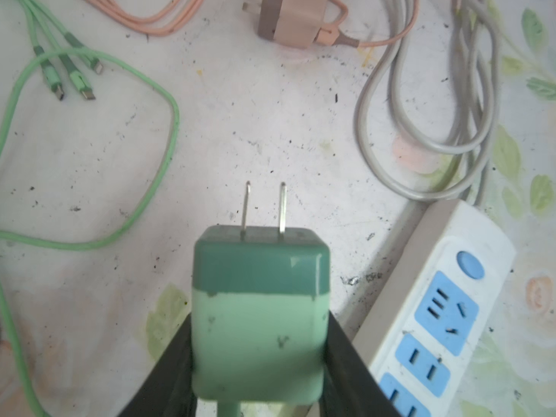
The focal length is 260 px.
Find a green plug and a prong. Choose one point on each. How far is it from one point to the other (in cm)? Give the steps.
Green plug: pixel (261, 268), depth ≈ 7.1 cm
Prong: pixel (284, 195), depth ≈ 12.5 cm
Difference across the image ≈ 2.0 cm
Depth difference = 12.5 − 7.1 = 5.4 cm
Straight-line distance = √(difference across the image² + depth difference²) = √(2.0² + 5.4²) = 5.8 cm
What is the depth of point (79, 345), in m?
0.152
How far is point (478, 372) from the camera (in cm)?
18.1
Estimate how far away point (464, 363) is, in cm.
15.3
